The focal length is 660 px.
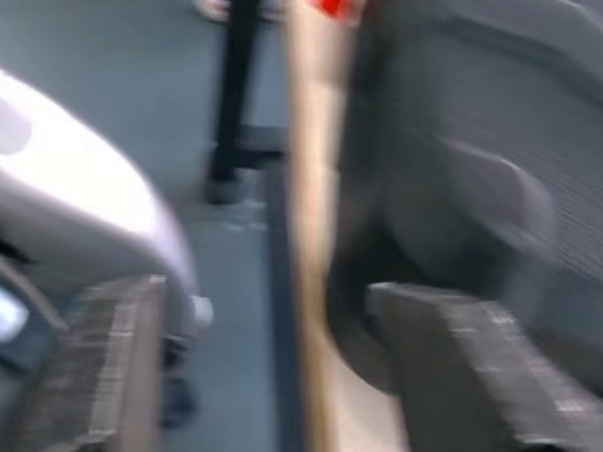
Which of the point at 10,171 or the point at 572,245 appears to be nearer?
the point at 572,245

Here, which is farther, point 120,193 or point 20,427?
point 120,193

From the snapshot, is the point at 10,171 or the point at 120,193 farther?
the point at 120,193

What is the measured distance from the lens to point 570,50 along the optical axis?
0.162 meters

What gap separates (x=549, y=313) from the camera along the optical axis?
0.137m

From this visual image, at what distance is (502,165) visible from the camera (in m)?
0.143

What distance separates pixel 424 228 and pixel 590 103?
1.88 inches

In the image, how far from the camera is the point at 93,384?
0.216ft

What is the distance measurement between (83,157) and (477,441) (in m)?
0.370

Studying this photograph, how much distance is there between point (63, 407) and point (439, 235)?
0.314 feet

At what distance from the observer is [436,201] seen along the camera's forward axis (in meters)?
0.142

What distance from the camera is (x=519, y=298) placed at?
0.136 meters

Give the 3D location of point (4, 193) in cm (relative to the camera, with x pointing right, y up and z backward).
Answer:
(-16.3, 1.8, -35.0)

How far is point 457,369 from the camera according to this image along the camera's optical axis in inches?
3.11

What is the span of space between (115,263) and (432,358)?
374 mm

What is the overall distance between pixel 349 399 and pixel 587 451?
11.2cm

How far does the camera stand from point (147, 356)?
0.255 feet

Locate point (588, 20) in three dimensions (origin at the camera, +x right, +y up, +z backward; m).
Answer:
(0.066, 0.047, -0.167)

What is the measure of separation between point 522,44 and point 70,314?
12.5 cm

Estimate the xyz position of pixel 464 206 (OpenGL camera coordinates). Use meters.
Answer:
(0.032, 0.004, -0.138)

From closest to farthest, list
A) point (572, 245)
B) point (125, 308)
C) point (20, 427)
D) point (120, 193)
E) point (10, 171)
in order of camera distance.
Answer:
point (20, 427)
point (125, 308)
point (572, 245)
point (10, 171)
point (120, 193)

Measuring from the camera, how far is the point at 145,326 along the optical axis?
82 mm

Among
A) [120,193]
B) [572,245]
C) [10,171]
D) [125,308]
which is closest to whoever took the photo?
[125,308]
